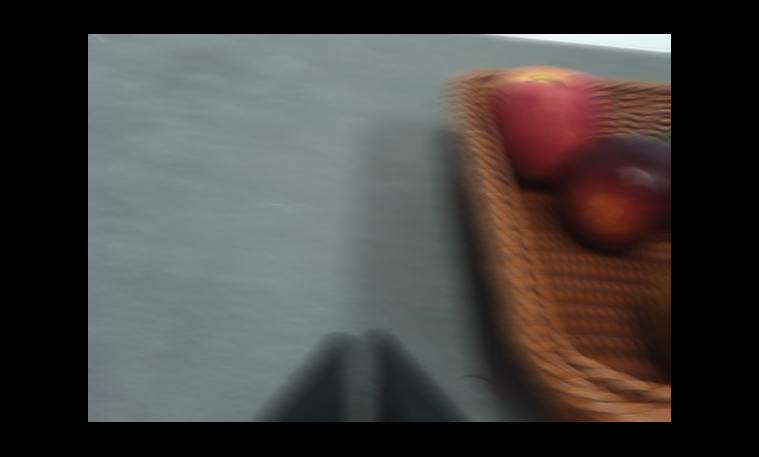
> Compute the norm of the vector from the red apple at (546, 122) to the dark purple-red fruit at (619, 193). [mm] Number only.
66
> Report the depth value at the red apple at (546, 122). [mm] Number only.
363
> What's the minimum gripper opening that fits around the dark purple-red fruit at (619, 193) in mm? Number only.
69
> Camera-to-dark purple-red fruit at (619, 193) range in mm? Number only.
318
